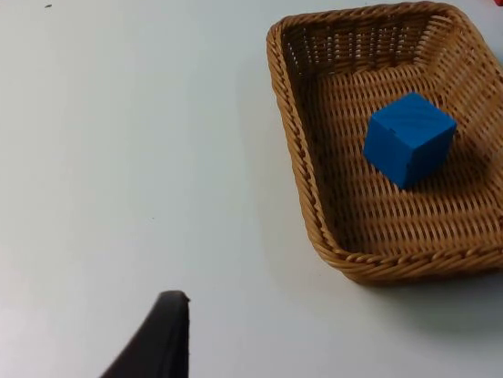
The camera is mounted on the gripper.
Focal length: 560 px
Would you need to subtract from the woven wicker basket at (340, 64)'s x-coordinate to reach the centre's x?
yes
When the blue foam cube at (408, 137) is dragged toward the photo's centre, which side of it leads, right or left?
left
